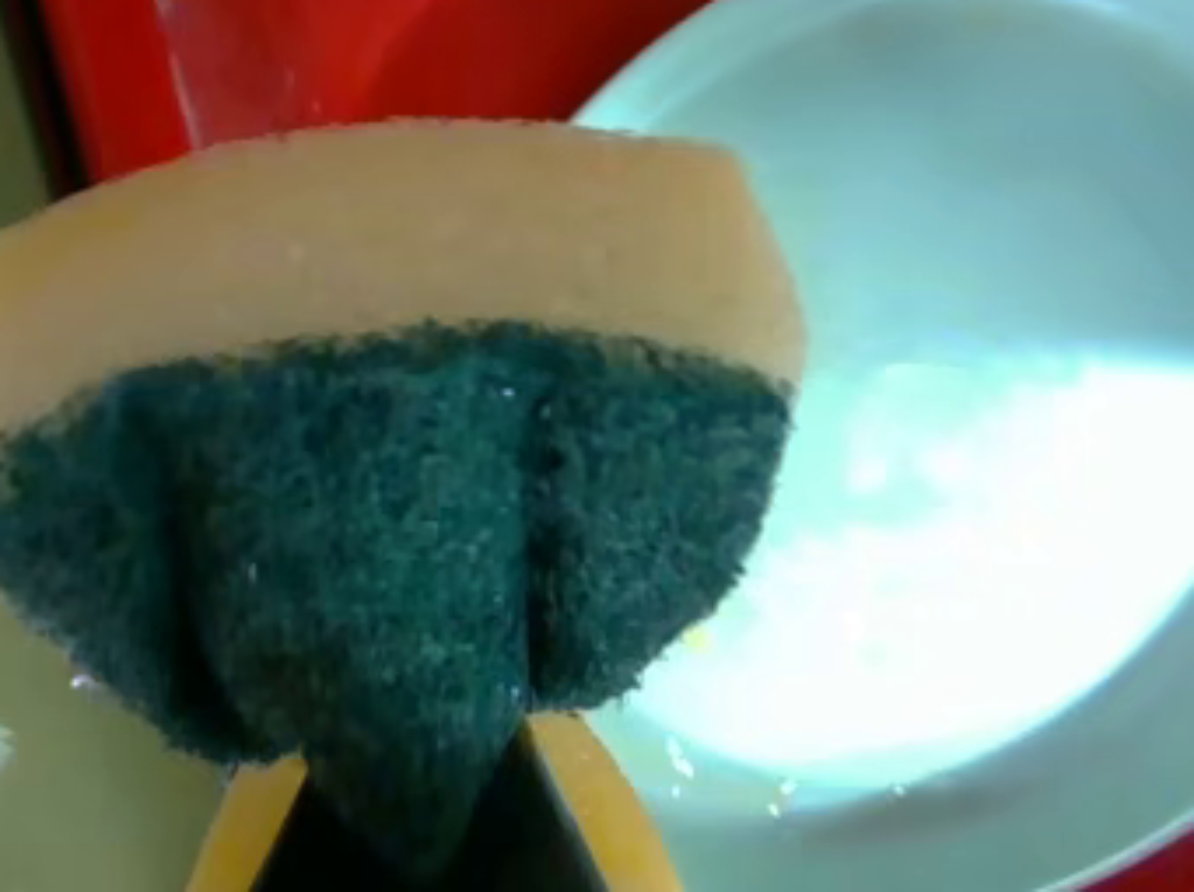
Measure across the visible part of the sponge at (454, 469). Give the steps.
Real span: about 4.3 cm
Endpoints: (165, 168), (643, 666)
Apparent span = sqrt((643 - 165)^2 + (666 - 168)^2) = 690 px
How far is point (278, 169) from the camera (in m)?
0.067
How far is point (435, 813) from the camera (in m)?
0.072
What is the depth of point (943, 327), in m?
0.203
